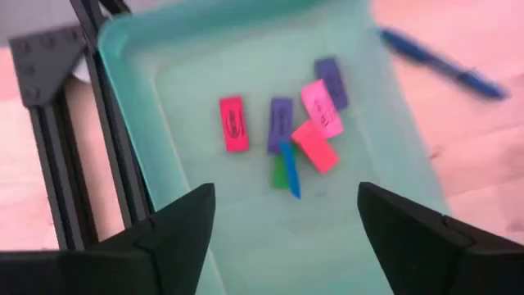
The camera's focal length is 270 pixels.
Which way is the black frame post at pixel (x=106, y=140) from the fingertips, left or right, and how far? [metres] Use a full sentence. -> Compared with the fingertips, the black frame post at pixel (x=106, y=140) sits off to the side by 0.144 m to the left.
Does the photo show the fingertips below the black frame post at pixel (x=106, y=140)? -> Yes.
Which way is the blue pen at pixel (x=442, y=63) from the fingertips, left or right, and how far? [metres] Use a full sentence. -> Compared with the fingertips, the blue pen at pixel (x=442, y=63) sits off to the side by 0.159 m to the right.
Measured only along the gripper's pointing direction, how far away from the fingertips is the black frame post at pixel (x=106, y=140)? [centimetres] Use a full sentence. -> Looking down the gripper's axis, the fingertips are behind the black frame post at pixel (x=106, y=140) by 11.6 cm.
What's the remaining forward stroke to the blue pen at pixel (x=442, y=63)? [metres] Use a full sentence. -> Depth-wise, along the approach, the blue pen at pixel (x=442, y=63) lies in front of the fingers by 0.167 m.
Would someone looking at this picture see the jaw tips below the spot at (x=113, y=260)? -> No.
